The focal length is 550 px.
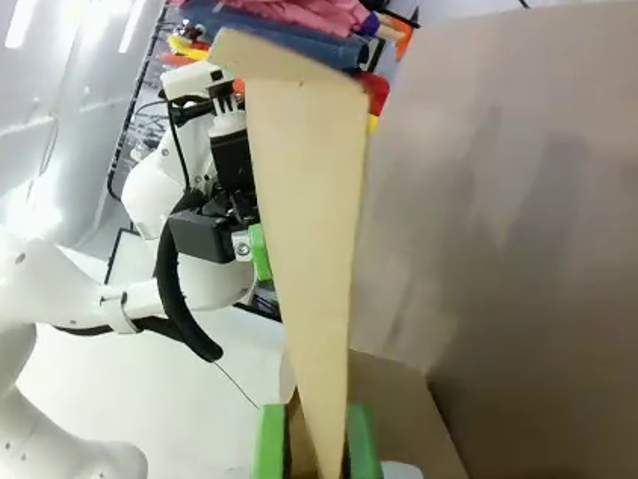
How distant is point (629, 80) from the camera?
10.17 inches

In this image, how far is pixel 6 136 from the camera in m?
3.266

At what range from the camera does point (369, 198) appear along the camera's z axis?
71.7cm

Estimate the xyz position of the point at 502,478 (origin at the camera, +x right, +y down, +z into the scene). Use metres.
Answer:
(0.096, 0.122, 0.255)

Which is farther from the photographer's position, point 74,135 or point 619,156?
point 74,135

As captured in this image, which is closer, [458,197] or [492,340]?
[492,340]

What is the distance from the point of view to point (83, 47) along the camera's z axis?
403.3 centimetres

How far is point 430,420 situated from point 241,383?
165.7 centimetres

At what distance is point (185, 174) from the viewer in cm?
44.1

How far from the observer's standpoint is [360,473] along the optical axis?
127 mm

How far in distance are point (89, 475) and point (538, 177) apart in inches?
31.94

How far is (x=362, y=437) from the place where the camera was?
0.143m

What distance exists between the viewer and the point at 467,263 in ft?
1.273

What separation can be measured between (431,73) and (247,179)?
335mm

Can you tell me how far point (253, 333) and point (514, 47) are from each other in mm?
1731

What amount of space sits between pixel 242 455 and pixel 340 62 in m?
1.357

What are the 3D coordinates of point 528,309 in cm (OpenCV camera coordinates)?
(11.8, 3.8, 29.3)

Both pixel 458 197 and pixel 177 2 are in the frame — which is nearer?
pixel 458 197

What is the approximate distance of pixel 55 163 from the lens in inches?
173.90

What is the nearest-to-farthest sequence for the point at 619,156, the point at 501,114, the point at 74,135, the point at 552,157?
the point at 619,156, the point at 552,157, the point at 501,114, the point at 74,135

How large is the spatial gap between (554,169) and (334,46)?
58.53 inches

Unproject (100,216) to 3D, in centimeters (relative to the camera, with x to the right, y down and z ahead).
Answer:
(-257.8, -29.6, 615.5)

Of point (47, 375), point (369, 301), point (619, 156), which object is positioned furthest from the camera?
point (47, 375)
